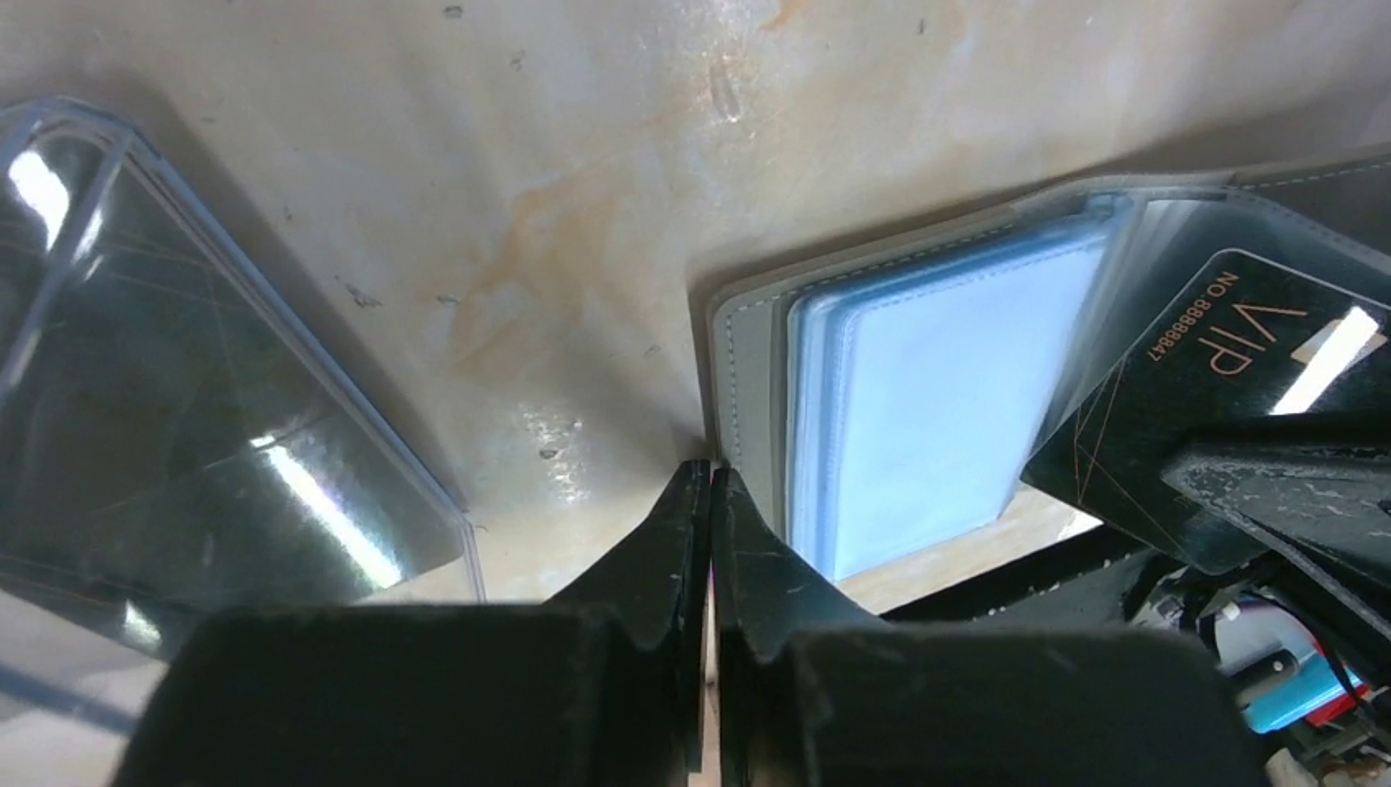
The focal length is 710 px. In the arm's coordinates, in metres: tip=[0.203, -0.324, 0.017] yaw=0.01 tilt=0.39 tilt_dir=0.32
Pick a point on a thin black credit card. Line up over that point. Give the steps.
Thin black credit card: at (1262, 343)
Going straight down, the gripper lands at: (699, 470)
Error right in the picture ≈ 0.103 m
Error up in the picture ≈ 0.030 m
Picture right, in the arm's axes = (cos(yaw), sin(yaw)) = (cos(0.01), sin(0.01)) = (1.000, 0.010)
Picture up, in the arm's axes = (-sin(yaw), cos(yaw)) = (-0.010, 1.000)
Move = error right × picture right + error up × picture up = 0.103 × (1.000, 0.010) + 0.030 × (-0.010, 1.000) = (0.103, 0.031) m
Target = tip + move = (0.203, -0.324) + (0.103, 0.031) = (0.306, -0.293) m
Length of the move = √(0.103² + 0.031²) = 0.108 m
Lined up to begin with (within 0.02 m)? 0.108 ≥ 0.02, so no
